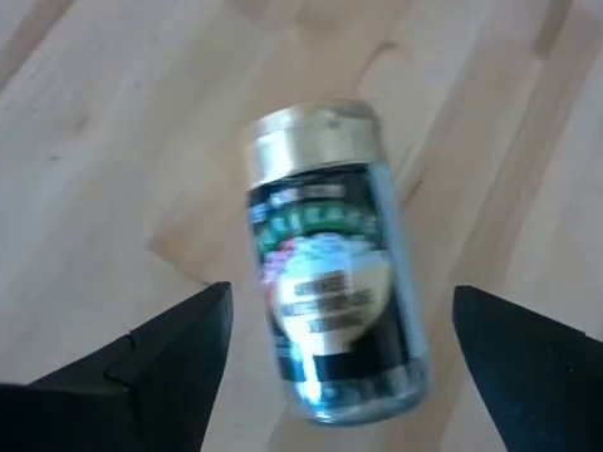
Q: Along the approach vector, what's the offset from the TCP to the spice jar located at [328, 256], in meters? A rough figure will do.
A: 0.03 m
